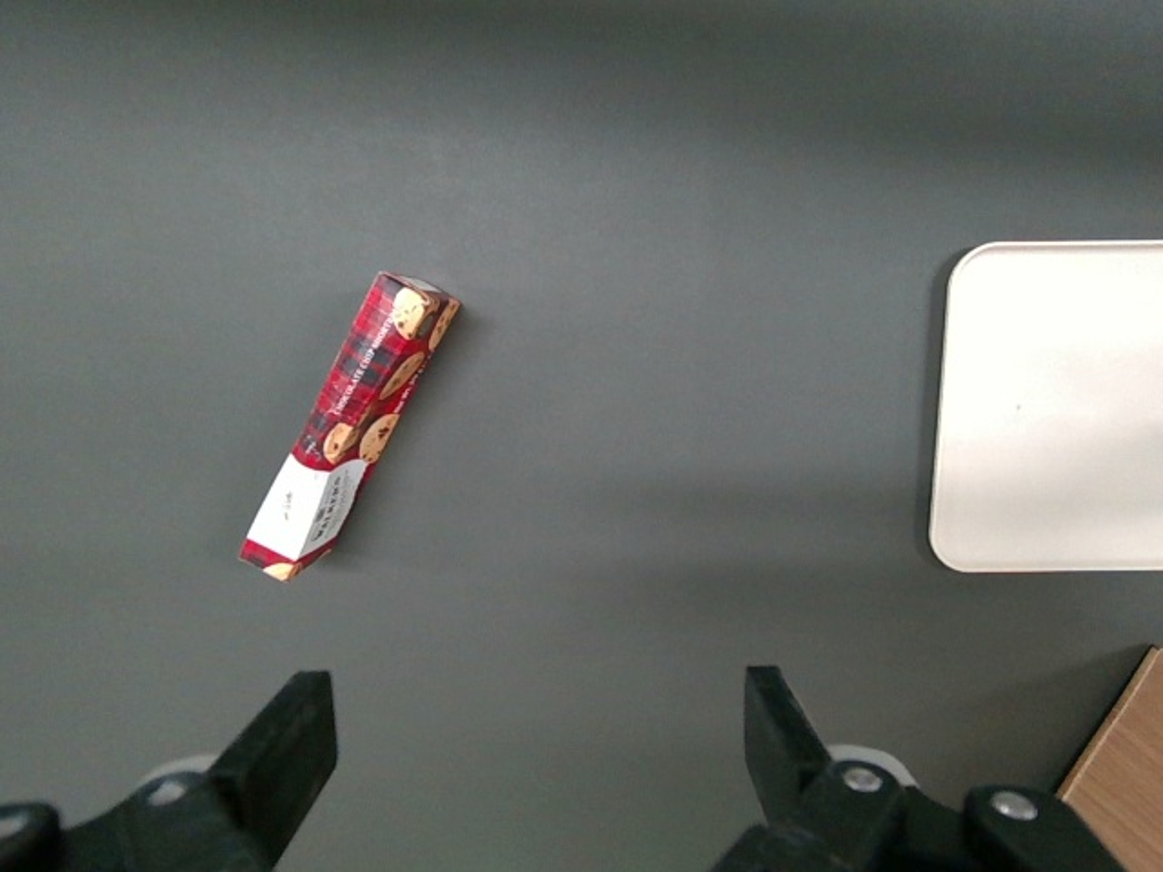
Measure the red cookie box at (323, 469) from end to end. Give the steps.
Physical size ≈ 22.5 cm
Edges: (269, 572), (423, 282)
Apparent size = √((423 − 269)² + (572 − 282)²) = 328 px
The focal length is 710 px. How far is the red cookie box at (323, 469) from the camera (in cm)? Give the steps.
Distance = focal length × physical size / apparent size = 710 × 22.5 / 328 = 48.7 cm
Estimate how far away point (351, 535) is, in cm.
55.4
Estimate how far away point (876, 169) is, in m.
0.512
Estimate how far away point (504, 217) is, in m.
0.512
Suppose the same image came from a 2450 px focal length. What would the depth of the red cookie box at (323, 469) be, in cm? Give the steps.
Distance = focal length × physical size / apparent size = 2450 × 22.5 / 328 = 168.1 cm
